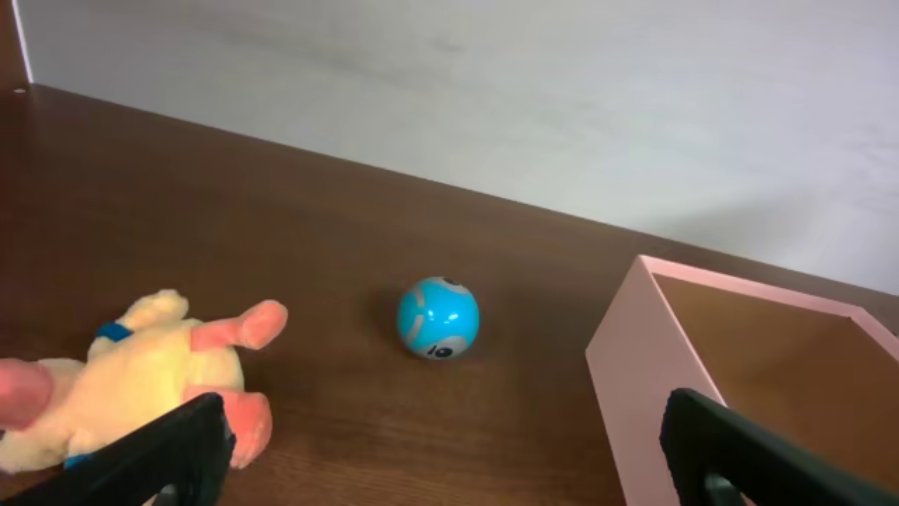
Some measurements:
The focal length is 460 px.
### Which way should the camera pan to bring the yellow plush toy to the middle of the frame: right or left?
left

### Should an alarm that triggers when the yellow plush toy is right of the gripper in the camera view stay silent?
yes

